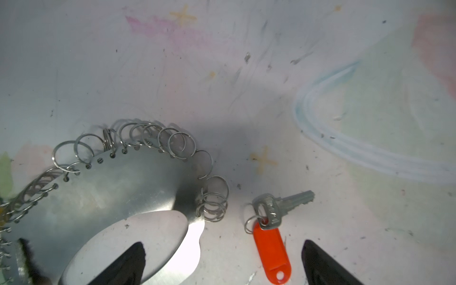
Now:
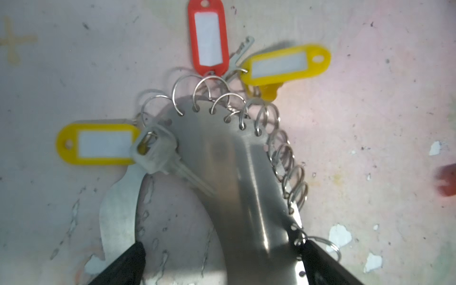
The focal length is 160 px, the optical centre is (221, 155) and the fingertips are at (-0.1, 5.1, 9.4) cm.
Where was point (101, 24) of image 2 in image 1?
[316, 169]
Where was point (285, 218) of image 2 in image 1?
out of view
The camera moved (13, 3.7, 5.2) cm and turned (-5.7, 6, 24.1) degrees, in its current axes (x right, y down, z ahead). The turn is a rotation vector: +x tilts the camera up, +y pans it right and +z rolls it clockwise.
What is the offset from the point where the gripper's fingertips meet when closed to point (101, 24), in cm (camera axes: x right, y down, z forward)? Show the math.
In image 1: (316, 169)
Lens distortion: small
Corrected for the turn = (316, 169) rotated by (5.7, -6, -24.1) degrees = (290, 118)
Disparity in x = 290 − 101 = 189 px
Pixels from centre = 290 − 221 = 69 px
Depth = (focal length × move right − pixels from centre × move ahead) ÷ disparity = (160 × 13 − 69 × 5.2) ÷ 189 = (2080 − 358.8) ÷ 189 = 1721.2 ÷ 189 = 9.1 cm
Right of the camera ≈ -6.8 cm
Down from the camera ≈ -7.0 cm
Offset = (right, down, depth) − fingertips = (-6.8, -7.0, 9.1) − (-0.1, 5.1, 9.4) = (-6.7, -12.1, -0.3) cm
Between the fingers? no
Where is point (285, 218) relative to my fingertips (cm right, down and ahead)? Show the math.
In image 1: out of view, so can't triangulate
Depth ≈ 10.2 cm
Right of the camera ≈ 4.1 cm
Down from the camera ≈ 3.7 cm
Offset = (right, down, depth) − fingertips = (4.1, 3.7, 10.2) − (-0.1, 5.1, 9.4) = (4.2, -1.4, 0.8) cm
Between the fingers? maybe
